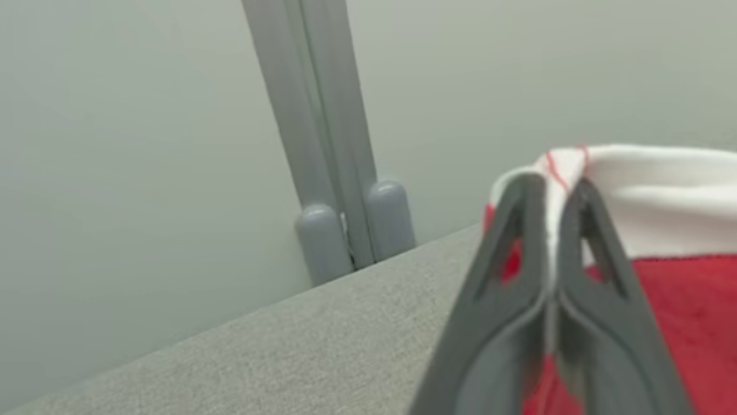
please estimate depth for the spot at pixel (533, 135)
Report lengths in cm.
71.4 cm

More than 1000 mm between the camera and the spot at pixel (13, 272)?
no

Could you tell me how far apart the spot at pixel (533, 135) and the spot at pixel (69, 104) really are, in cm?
42.8 cm

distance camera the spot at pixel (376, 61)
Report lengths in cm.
62.0 cm

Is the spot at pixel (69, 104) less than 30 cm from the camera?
no

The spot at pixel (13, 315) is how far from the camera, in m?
0.646 m

